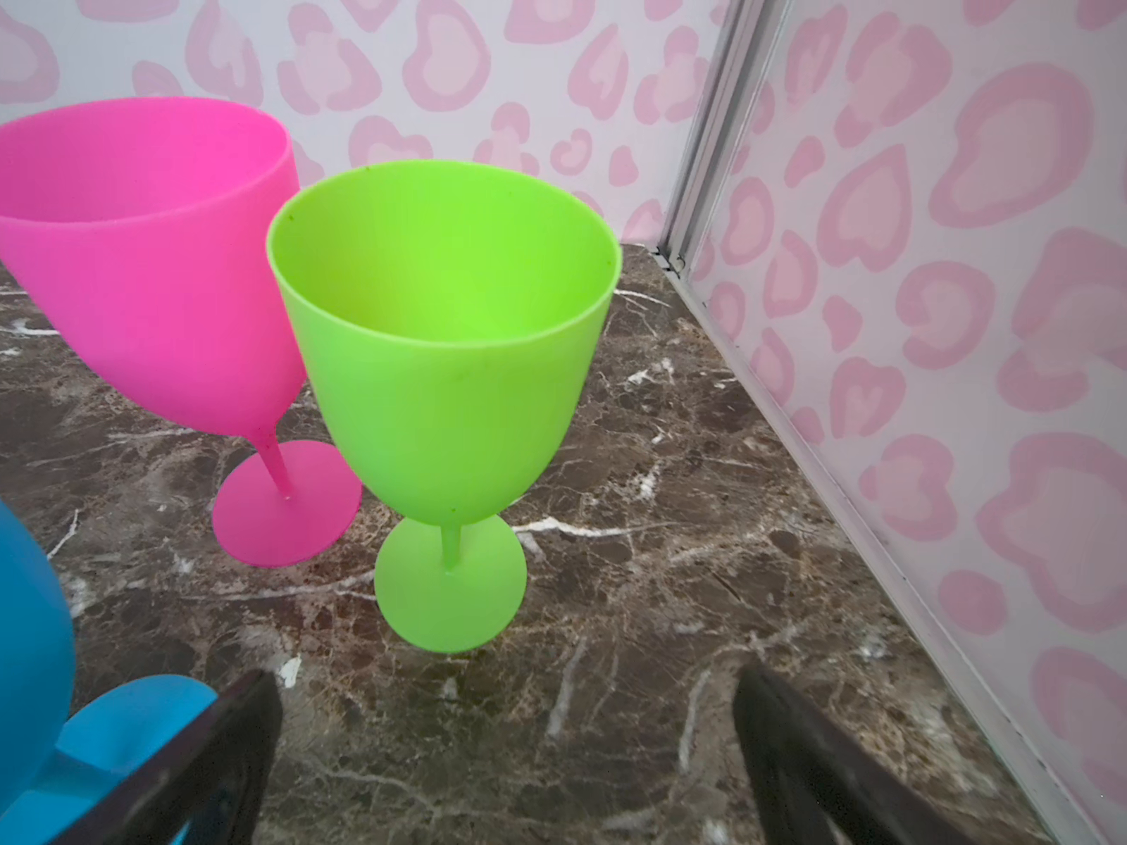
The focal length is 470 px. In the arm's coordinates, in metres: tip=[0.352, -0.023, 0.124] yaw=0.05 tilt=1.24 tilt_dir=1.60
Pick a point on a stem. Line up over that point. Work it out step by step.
Stem: pixel (449, 561)
Spot straight below the gripper: (486, 799)
Gap right in the image ≈ -0.019 m
Gap up in the image ≈ 0.085 m
Image right, in the arm's axes = (cos(yaw), sin(yaw)) = (cos(0.05), sin(0.05)) = (0.999, 0.050)
Image up, in the arm's axes = (-sin(yaw), cos(yaw)) = (-0.050, 0.999)
Move = gap right × image right + gap up × image up = -0.019 × (0.999, 0.050) + 0.085 × (-0.050, 0.999) = (-0.023, 0.084) m
New position = tip + move = (0.352, -0.023) + (-0.023, 0.084) = (0.329, 0.061) m
Length of the move = √((-0.023)² + 0.084²) = 0.087 m
Lined up before the move (within 0.02 m)? 0.087 ≥ 0.02, so no
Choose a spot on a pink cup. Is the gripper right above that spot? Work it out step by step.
Pink cup: pixel (121, 201)
Spot straight below the gripper: (486, 799)
Gap right in the image ≈ -0.130 m
Gap up in the image ≈ 0.136 m
Image right, in the arm's axes = (cos(yaw), sin(yaw)) = (cos(0.05), sin(0.05)) = (0.999, 0.050)
Image up, in the arm's axes = (-sin(yaw), cos(yaw)) = (-0.050, 0.999)
Move = gap right × image right + gap up × image up = -0.130 × (0.999, 0.050) + 0.136 × (-0.050, 0.999) = (-0.137, 0.129) m
New position = tip + move = (0.352, -0.023) + (-0.137, 0.129) = (0.215, 0.106) m
Length of the move = √((-0.137)² + 0.129²) = 0.188 m
Lined up (within 0.02 m)? 0.188 ≥ 0.02, so no
